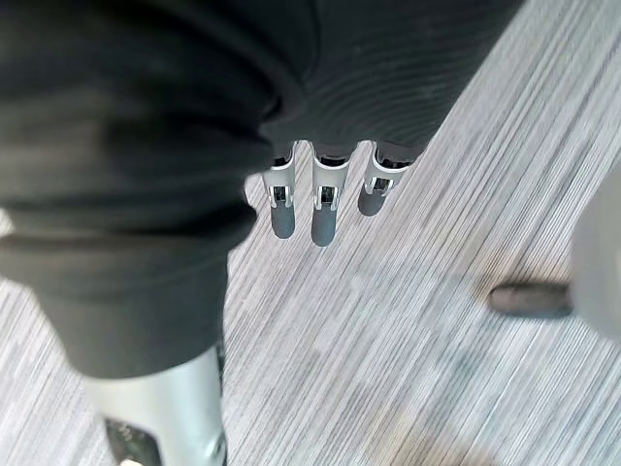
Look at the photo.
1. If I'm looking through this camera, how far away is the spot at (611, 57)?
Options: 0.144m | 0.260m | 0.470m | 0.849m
0.470m
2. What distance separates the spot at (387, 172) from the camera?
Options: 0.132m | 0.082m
0.132m
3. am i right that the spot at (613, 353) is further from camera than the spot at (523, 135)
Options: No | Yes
No
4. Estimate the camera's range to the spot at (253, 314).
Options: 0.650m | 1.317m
0.650m
